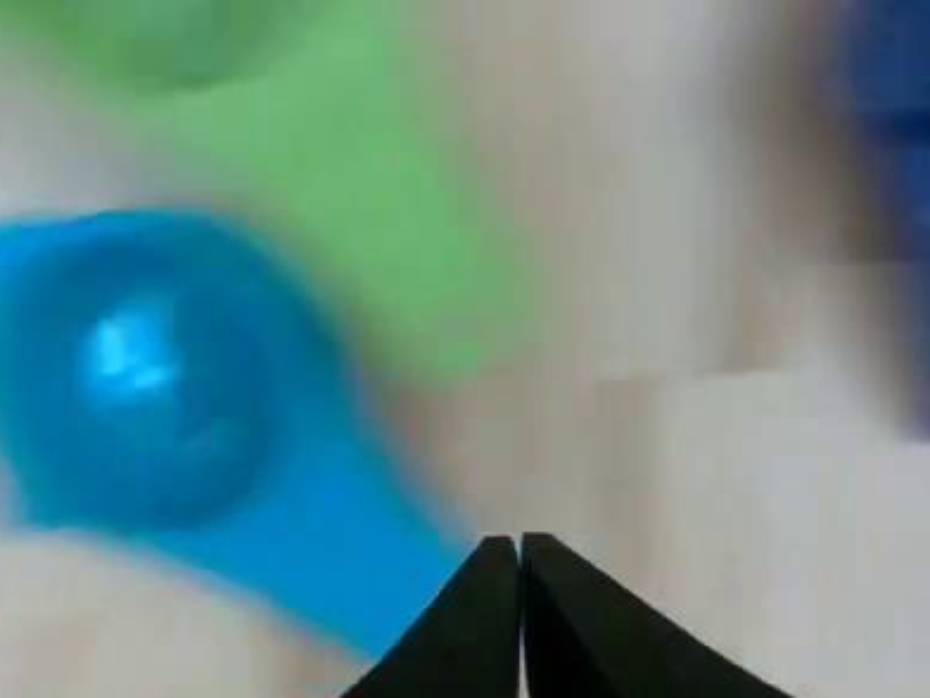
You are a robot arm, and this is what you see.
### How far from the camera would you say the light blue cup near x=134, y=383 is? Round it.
From the lens, the light blue cup near x=134, y=383 is about 17 cm away.

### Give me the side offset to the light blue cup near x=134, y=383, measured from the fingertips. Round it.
I need to move sideways to line up with the light blue cup near x=134, y=383, and the move is 8 cm left.

